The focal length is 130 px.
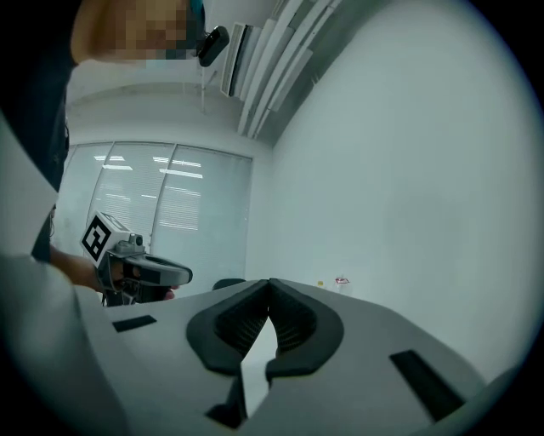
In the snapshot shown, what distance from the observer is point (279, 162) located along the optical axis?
5.207 feet

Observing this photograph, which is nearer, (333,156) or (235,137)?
(333,156)

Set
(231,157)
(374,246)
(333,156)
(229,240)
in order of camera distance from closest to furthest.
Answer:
(374,246) → (333,156) → (229,240) → (231,157)

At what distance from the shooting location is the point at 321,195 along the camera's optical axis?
30.76 inches

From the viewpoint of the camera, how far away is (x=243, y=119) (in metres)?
1.525

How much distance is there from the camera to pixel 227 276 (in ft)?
4.504

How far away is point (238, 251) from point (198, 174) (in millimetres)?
1094

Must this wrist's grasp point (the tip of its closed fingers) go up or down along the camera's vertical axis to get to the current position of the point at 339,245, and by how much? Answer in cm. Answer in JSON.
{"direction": "down", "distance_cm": 9.7}

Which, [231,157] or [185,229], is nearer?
[185,229]

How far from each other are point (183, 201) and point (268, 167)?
48.96 inches

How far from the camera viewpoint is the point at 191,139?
149.4 cm

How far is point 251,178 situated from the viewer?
1.722m

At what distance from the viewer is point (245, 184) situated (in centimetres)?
168.1

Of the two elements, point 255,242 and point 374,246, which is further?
point 255,242

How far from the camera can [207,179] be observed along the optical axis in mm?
1510

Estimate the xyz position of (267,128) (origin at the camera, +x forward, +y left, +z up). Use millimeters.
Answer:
(1990, 71, 1539)

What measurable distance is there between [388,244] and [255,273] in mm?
1409

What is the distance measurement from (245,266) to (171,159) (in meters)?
1.694

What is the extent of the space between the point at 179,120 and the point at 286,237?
229.0cm

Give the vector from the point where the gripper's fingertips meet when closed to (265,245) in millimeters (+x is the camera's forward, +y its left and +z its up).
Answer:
(1493, 66, -320)

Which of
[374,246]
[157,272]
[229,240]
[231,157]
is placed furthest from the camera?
[231,157]

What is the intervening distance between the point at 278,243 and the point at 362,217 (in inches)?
34.75

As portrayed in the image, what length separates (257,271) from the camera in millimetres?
1500

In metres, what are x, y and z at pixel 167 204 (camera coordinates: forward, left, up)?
(1.280, 1.228, 0.136)

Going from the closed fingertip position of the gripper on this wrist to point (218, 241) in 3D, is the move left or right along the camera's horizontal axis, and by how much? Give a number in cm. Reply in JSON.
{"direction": "left", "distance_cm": 60.8}

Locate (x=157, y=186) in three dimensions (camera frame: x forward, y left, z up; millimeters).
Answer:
(1256, 1399, 361)

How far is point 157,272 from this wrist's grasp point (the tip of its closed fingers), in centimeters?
15.3
